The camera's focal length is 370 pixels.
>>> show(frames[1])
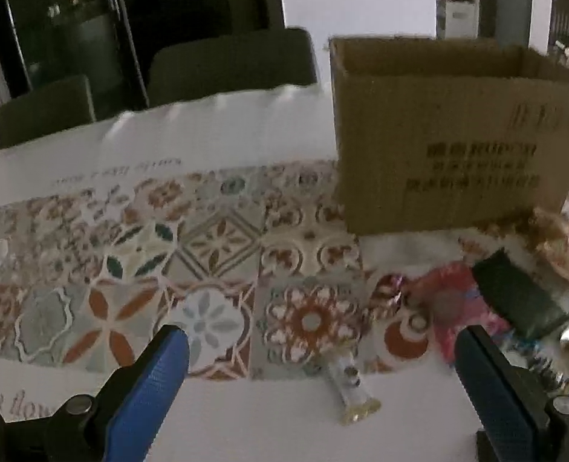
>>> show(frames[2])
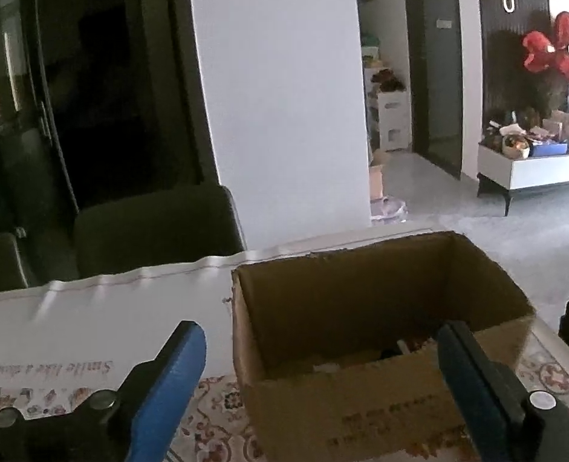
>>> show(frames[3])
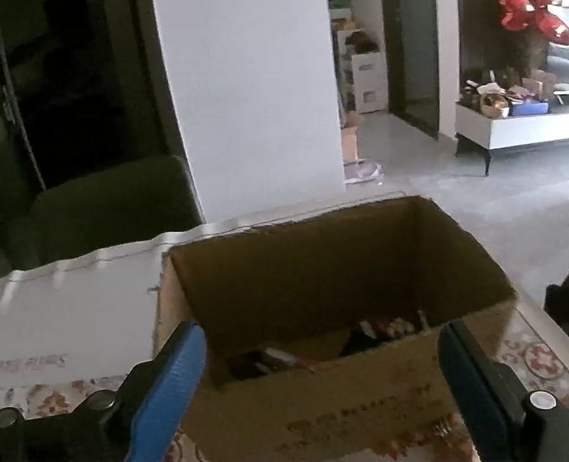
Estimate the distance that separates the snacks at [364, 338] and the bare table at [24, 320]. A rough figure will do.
My estimate is 521 mm.
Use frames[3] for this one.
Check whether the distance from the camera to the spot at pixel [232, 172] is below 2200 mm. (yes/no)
Yes.
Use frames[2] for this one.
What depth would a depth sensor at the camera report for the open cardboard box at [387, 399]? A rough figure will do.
Approximately 245 mm.
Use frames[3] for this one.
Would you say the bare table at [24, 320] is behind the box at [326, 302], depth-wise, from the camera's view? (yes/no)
Yes.
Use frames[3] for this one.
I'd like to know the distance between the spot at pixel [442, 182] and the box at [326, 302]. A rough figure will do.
I'd say 2004 mm.
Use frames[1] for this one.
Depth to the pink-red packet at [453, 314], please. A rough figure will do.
It's 237 mm away.
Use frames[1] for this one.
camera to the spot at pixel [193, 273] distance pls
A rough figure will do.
Looks like 335 mm.
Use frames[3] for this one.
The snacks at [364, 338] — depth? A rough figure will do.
About 342 mm from the camera.
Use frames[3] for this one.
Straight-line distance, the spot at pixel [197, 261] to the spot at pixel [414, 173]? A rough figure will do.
They're about 2165 mm apart.
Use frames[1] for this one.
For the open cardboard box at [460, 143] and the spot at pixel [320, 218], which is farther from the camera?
I'd go with the spot at pixel [320, 218].
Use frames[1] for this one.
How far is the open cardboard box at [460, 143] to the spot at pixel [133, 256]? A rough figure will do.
Roughly 325 mm.
